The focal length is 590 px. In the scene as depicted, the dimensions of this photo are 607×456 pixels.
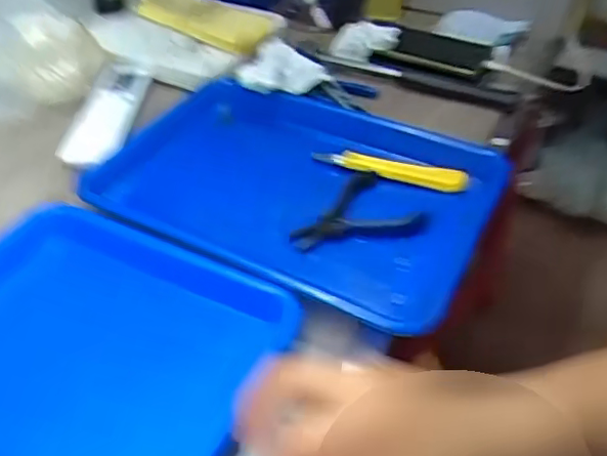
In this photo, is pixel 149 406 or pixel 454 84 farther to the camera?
pixel 454 84

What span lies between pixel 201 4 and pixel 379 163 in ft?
1.193

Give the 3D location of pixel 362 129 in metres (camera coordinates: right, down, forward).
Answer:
(0.058, -0.098, 0.598)

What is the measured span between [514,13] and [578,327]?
100.1cm

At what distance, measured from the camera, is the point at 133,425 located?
1.528 feet

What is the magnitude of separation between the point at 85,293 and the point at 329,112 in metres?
0.306

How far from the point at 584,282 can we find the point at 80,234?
1.417 metres

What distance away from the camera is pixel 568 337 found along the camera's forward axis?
1577 millimetres

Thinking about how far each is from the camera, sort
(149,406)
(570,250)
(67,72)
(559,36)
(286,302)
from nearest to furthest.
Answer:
(286,302) → (149,406) → (67,72) → (559,36) → (570,250)

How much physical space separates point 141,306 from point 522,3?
0.674 meters

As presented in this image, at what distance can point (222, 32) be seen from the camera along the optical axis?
71.1 cm

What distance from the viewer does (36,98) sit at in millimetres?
607

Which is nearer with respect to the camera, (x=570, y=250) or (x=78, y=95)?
(x=78, y=95)

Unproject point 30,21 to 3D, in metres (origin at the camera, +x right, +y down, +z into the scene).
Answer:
(-0.281, -0.213, 0.583)

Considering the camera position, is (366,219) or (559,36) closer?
(366,219)

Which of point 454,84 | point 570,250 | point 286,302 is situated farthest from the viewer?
point 570,250

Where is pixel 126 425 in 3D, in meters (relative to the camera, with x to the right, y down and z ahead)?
(-0.145, 0.162, 0.464)

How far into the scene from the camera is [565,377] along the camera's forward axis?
13.22 inches

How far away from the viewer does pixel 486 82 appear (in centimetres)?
71.0

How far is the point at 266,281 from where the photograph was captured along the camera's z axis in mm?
429

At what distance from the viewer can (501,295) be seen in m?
1.560

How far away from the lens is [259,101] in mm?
629

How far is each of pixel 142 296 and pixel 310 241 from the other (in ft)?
0.483
